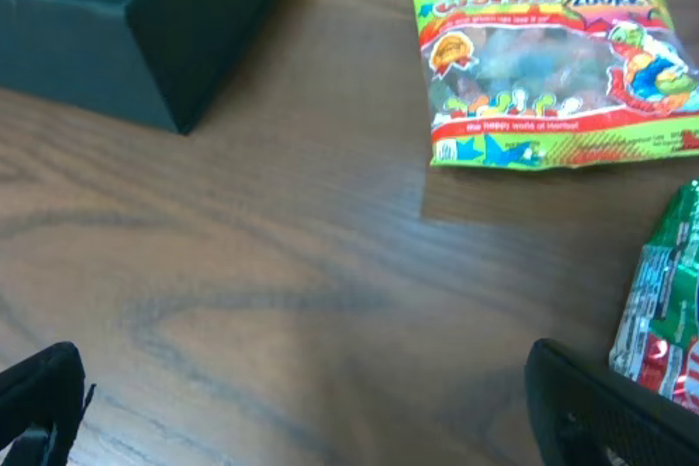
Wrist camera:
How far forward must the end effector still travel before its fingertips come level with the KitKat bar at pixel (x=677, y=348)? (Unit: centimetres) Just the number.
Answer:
5.1
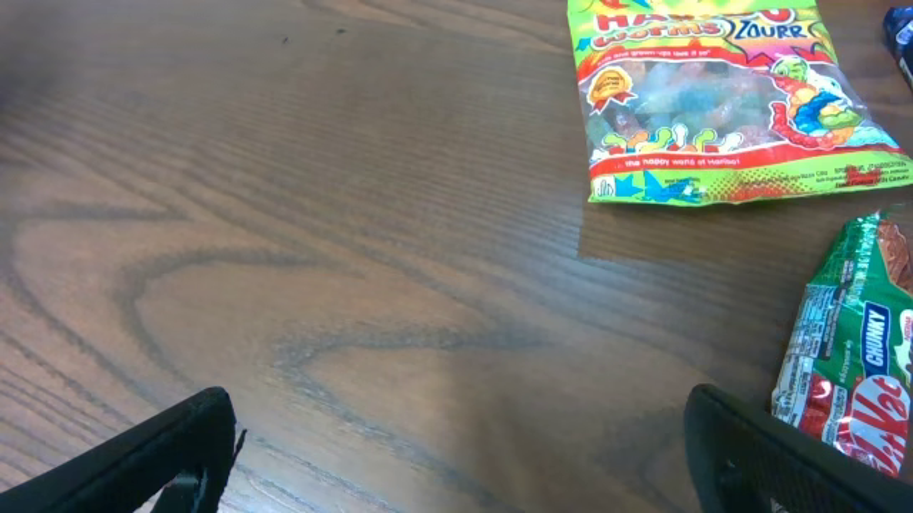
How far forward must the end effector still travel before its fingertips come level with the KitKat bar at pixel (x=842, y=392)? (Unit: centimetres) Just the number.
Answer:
5.0
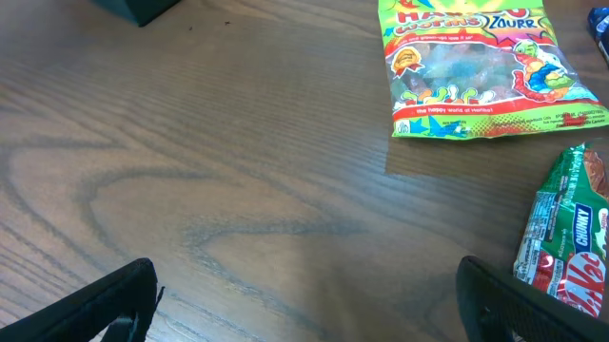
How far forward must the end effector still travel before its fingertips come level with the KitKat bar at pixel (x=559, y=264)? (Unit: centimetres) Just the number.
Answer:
5.0
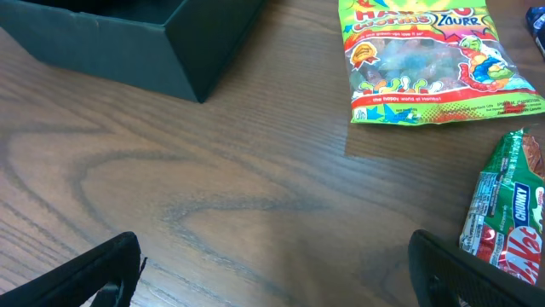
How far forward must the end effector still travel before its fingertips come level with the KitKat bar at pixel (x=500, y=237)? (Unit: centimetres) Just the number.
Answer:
5.0
